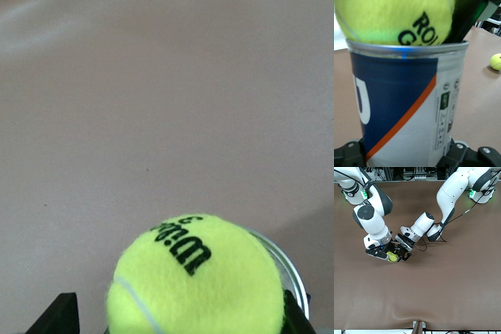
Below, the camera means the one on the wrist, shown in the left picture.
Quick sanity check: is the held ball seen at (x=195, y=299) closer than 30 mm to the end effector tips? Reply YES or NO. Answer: NO
